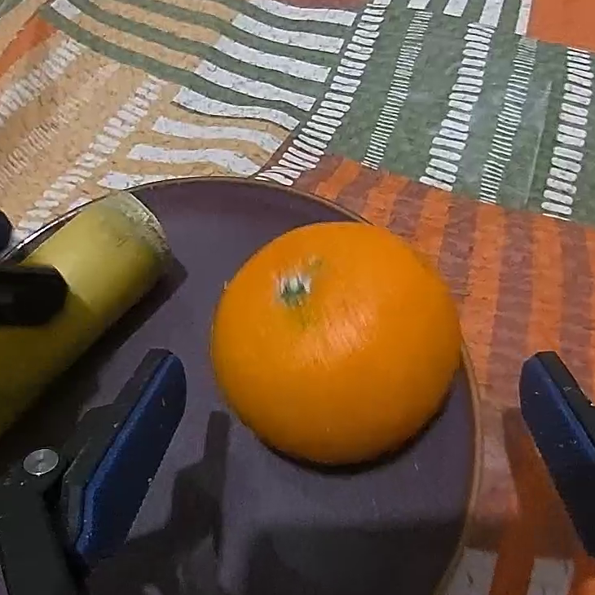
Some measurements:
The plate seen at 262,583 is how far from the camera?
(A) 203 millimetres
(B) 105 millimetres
B
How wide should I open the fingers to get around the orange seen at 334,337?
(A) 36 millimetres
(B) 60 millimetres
B
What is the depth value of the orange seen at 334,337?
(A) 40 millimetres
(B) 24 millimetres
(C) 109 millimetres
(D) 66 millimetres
C
